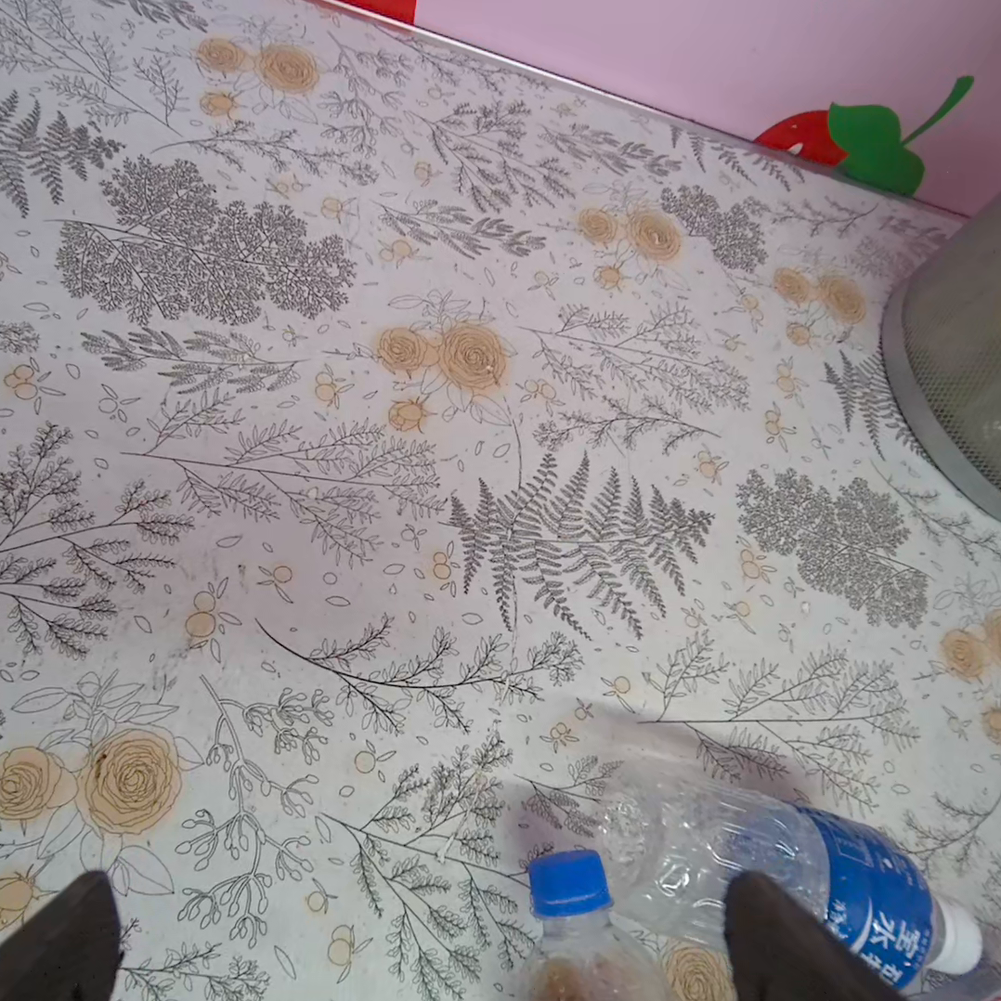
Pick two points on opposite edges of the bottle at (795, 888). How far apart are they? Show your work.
Real size ≈ 16.6 cm
Edge pixels: (602, 826), (980, 948)
Apparent size = sqrt((980 - 602)^2 + (948 - 826)^2) = 397 px
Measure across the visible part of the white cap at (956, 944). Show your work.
Real size ≈ 2.9 cm
Edge pixels: (953, 974), (961, 904)
Apparent size = sqrt((961 - 953)^2 + (974 - 904)^2) = 70 px
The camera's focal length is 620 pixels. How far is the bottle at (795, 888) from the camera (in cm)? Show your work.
Distance from the camera = focal length * real size / apparent size = 620 * 16.6 / 397 = 25.9 cm
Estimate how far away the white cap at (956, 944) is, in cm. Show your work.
Distance from the camera = focal length * real size / apparent size = 620 * 2.9 / 70 = 25.7 cm
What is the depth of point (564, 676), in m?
0.308
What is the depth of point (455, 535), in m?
0.321
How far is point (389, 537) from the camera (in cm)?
31.3
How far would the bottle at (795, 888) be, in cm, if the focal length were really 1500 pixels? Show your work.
Distance from the camera = focal length * real size / apparent size = 1500 * 16.6 / 397 = 62.7 cm
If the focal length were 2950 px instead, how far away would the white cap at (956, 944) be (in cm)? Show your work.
Distance from the camera = focal length * real size / apparent size = 2950 * 2.9 / 70 = 122.2 cm
